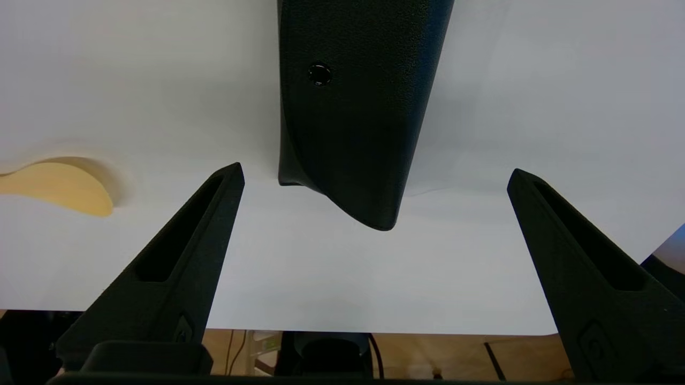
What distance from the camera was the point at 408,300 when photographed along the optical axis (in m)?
0.28

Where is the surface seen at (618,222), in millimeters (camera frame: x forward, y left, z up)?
(239, -192, -19)

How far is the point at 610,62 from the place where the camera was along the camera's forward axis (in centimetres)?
17.1

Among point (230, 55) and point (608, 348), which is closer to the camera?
point (608, 348)

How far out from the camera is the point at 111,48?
15.7 centimetres

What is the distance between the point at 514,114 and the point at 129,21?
0.19 meters

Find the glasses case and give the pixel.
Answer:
(352, 107)

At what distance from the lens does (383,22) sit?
0.12 metres

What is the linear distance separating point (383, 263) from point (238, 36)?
17.2 cm

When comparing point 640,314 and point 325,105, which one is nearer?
point 640,314

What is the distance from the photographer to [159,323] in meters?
0.07

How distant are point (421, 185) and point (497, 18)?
0.10 meters

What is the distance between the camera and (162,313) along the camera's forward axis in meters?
0.07

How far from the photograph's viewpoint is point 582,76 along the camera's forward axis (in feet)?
0.57

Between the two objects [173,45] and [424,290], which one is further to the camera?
[424,290]

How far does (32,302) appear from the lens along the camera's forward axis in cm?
26.0

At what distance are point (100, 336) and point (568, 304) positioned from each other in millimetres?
111

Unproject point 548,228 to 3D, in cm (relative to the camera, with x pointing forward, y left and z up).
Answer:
(10.2, -6.1, -1.0)
